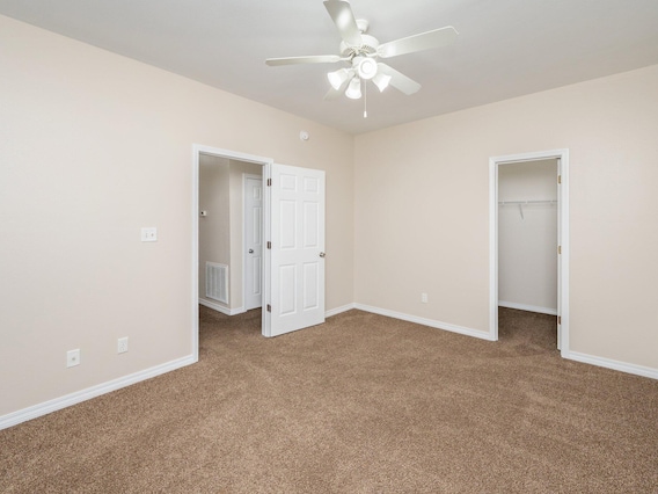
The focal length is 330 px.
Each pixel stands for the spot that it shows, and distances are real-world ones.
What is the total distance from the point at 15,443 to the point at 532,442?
3.17 metres

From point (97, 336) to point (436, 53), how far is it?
3504mm

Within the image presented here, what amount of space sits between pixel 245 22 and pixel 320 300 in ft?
10.4

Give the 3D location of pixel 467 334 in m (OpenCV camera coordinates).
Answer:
(1.68, 1.06, 3.96)

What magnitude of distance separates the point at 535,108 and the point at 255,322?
13.6ft

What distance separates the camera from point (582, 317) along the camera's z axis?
316 centimetres

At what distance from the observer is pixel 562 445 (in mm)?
1942

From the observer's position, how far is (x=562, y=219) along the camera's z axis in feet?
10.6

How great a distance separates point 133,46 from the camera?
8.66 feet

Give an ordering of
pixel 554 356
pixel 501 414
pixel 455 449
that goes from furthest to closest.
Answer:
pixel 554 356
pixel 501 414
pixel 455 449

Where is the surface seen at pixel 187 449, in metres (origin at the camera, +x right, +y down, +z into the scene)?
(-0.84, 1.20, 2.01)

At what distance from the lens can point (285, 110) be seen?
4.02 metres

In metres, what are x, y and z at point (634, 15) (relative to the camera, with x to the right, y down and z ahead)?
(2.00, -1.51, 2.11)

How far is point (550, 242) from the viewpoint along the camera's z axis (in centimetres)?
490

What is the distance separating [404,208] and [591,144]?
2.12 meters

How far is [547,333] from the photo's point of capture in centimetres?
393

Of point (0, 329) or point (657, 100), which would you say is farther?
point (657, 100)

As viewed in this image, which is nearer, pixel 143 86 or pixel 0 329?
pixel 0 329

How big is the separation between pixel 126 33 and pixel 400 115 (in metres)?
2.87

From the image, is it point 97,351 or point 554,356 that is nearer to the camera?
point 97,351

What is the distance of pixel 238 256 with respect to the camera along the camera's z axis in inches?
202

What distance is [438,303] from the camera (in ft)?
13.9

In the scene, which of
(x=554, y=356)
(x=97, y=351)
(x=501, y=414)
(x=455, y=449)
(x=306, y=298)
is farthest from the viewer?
(x=306, y=298)
